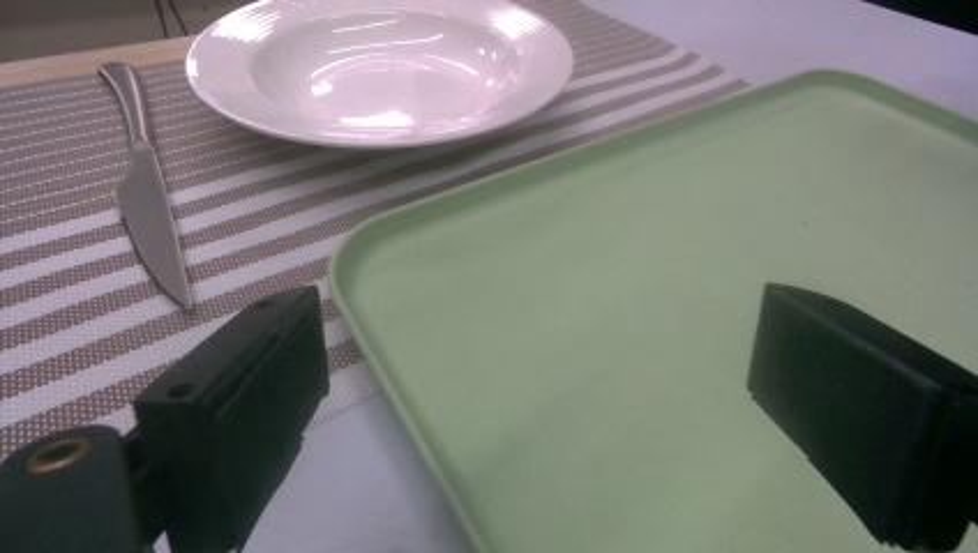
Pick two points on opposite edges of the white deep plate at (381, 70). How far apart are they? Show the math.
Real size: about 19.8 cm
Edge pixels: (187, 74), (570, 74)
Apparent size = 570 - 187 = 383 px
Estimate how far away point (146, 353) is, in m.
0.175
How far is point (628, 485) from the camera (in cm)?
15.3
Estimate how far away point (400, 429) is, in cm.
16.3
